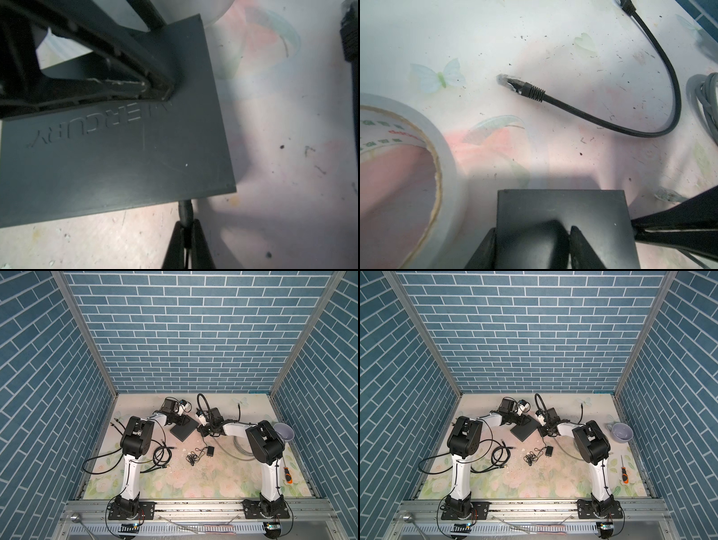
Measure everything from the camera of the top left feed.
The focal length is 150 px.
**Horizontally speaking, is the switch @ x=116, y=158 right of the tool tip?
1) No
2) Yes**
1

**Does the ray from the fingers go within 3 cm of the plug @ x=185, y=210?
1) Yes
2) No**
1

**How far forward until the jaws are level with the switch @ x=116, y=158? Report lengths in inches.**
0.7 in

